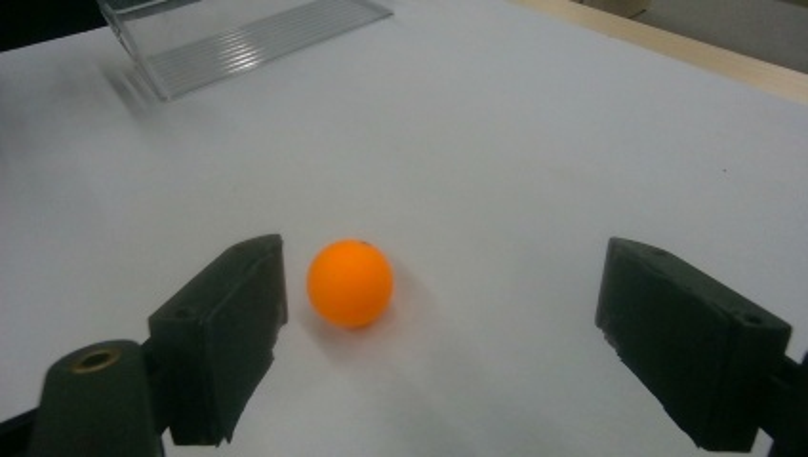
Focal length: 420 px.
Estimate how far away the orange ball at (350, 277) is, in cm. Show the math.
True size ≈ 3.8 cm
Opposite edges: (350, 240), (350, 326)
Size in pixels = 326 - 240 = 86 px
Depth = focal length * true size / size in pixels = 420 * 3.8 / 86 = 18.6 cm
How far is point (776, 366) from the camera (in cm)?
6.3
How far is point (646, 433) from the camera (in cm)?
16.9
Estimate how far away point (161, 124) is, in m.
0.327
